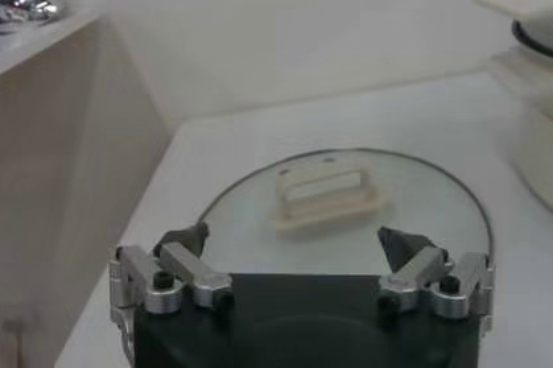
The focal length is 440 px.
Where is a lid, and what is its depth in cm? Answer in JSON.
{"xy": [294, 220], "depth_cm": 39.2}
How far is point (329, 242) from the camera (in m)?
0.40
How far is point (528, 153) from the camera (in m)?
0.40
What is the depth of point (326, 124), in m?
0.61
